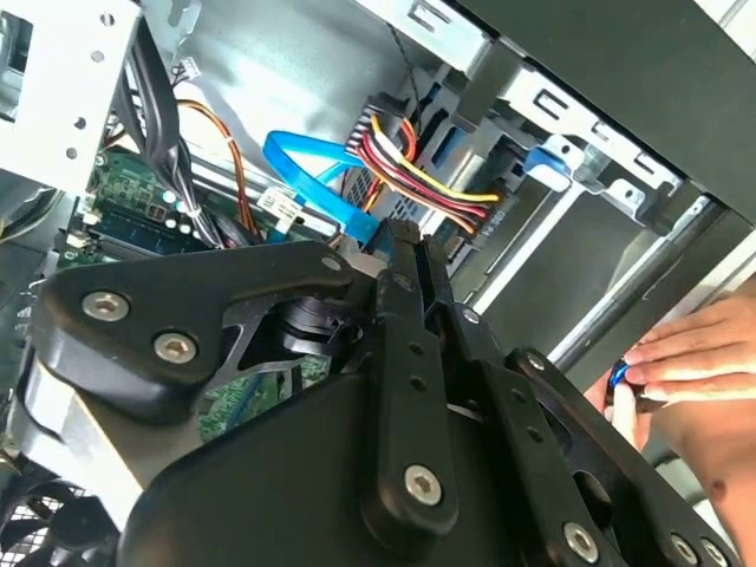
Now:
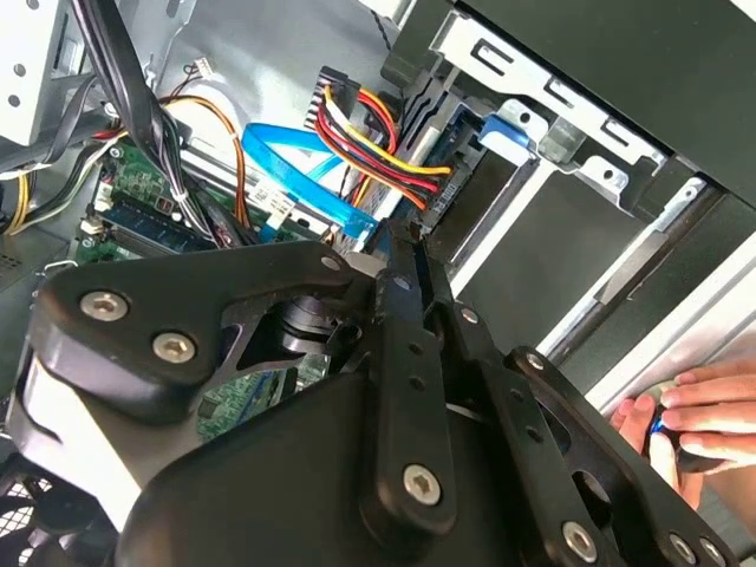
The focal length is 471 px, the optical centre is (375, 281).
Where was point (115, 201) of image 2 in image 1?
[103, 212]
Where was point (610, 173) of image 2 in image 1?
[630, 192]
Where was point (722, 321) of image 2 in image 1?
hidden
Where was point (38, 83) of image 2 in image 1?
[98, 134]
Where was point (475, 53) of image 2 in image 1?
[536, 101]
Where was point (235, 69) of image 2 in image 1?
[224, 68]
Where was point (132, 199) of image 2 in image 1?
[120, 207]
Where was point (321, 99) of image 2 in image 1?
[367, 128]
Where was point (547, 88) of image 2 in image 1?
[593, 129]
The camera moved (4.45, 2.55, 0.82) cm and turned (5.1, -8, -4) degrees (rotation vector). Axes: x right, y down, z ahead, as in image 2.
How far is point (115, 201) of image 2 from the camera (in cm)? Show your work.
In image 1: (103, 212)
Lens distortion: small
With the camera's turn undone = (103, 212) rotated by (-5.1, 8, 4) degrees = (190, 242)
Shift in x = 190 - 115 = 75 px
Pixels from centre = 190 - 375 = -185 px
Depth = (focal length * move right - pixels from centre * move ahead) / shift = (471 * 4.45 - (-185) * 0.82) / 75 = (2095.95 - (-151.7)) / 75 = 2247.65 / 75 = 30.0 cm
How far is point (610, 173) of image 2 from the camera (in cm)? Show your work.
In image 1: (630, 192)
Lens distortion: small
With the camera's turn undone = (630, 192) rotated by (-5.1, 8, 4) degrees = (724, 250)
Shift in x = 724 - 610 = 114 px
Pixels from centre = 724 - 375 = 349 px
Depth = (focal length * move right - pixels from centre * move ahead) / shift = (471 * 4.45 - 349 * 0.82) / 114 = (2095.95 - 286.18) / 114 = 1809.77 / 114 = 15.9 cm
